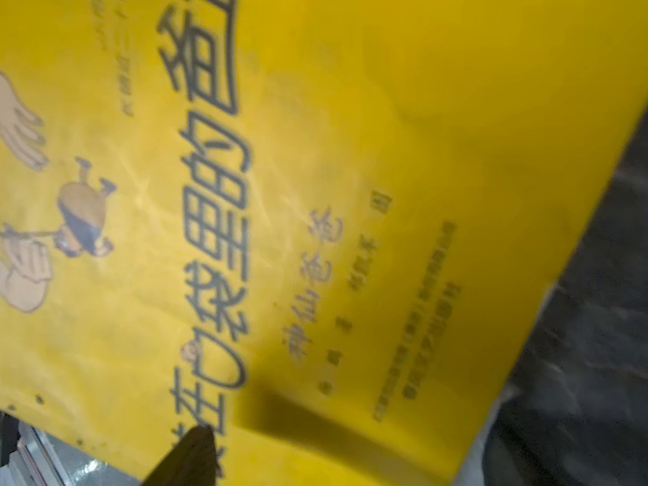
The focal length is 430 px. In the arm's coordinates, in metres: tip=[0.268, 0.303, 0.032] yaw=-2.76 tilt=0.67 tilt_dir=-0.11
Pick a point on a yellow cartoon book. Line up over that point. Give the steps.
Yellow cartoon book: pixel (326, 106)
Where the gripper would land: (344, 449)
Gap right in the image ≈ 0.004 m
Gap up in the image ≈ 0.069 m
Image right, in the arm's axes = (cos(yaw), sin(yaw)) = (cos(-2.76), sin(-2.76)) = (-0.928, -0.372)
Image up, in the arm's axes = (-sin(yaw), cos(yaw)) = (0.372, -0.928)
Move = gap right * image right + gap up * image up = 0.004 * (-0.928, -0.372) + 0.069 * (0.372, -0.928) = (0.022, -0.066) m
New position = tip + move = (0.268, 0.303) + (0.022, -0.066) = (0.290, 0.237) m
Length of the move = sqrt(0.022^2 + (-0.066)^2) = 0.070 m
Already lined up (within 0.02 m)? 0.070 >= 0.02, so no
